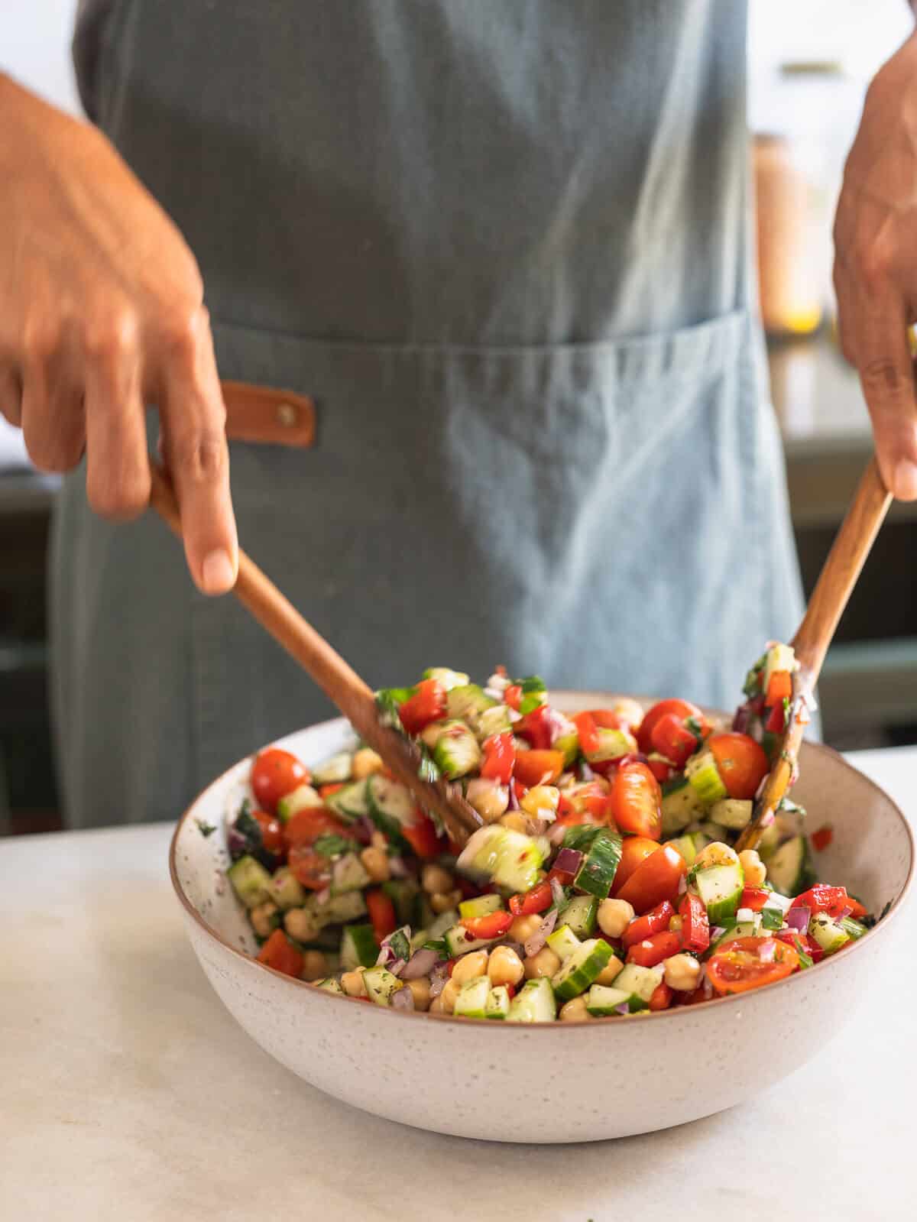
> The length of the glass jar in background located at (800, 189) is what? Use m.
0.222 meters
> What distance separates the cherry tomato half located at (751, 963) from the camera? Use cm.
66.0 centimeters
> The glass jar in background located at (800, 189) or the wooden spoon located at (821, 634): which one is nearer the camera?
The wooden spoon
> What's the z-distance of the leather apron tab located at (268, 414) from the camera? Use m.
0.968 meters
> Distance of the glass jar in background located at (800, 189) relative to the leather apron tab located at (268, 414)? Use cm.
73.3 centimeters
